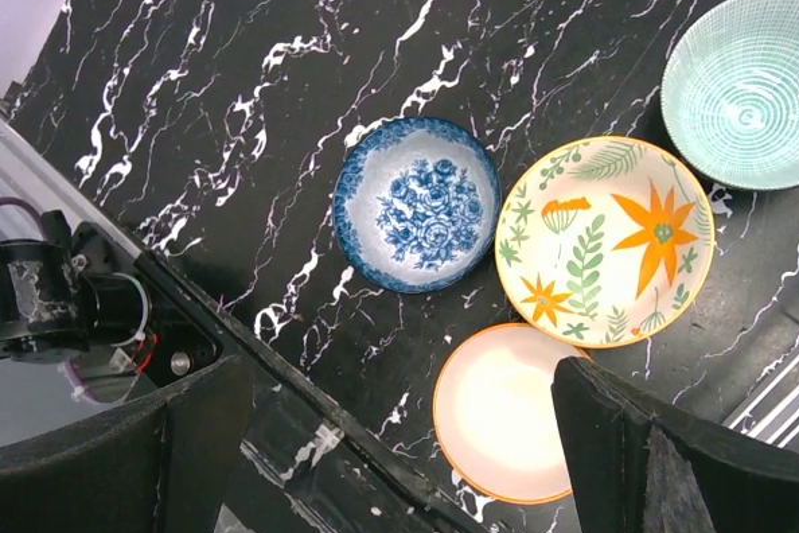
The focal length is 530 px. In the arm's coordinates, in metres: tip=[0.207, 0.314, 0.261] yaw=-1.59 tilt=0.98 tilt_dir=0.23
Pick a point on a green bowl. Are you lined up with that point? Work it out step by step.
Green bowl: pixel (760, 89)
Where the gripper would land if lowered vertically: (519, 349)
Error right in the picture ≈ 0.146 m
Error up in the picture ≈ 0.157 m
Picture right, in the arm's axes = (cos(yaw), sin(yaw)) = (cos(-1.59), sin(-1.59)) = (-0.019, -1.000)
Picture up, in the arm's axes = (-sin(yaw), cos(yaw)) = (1.000, -0.019)
Move = error right × picture right + error up × picture up = 0.146 × (-0.019, -1.000) + 0.157 × (1.000, -0.019) = (0.154, -0.149) m
New position = tip + move = (0.207, 0.314) + (0.154, -0.149) = (0.361, 0.165) m
Distance to move = √(0.154² + (-0.149)²) = 0.214 m
Lined up (within 0.02 m)? 0.214 ≥ 0.02, so no
